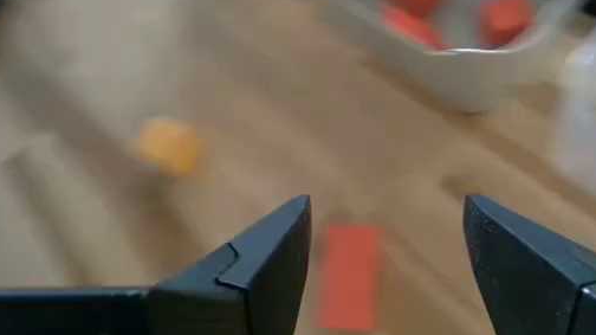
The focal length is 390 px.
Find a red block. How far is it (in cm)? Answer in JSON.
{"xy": [350, 274], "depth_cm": 23.0}
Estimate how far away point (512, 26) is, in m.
0.266
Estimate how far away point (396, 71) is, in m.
0.312
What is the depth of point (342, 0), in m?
0.279
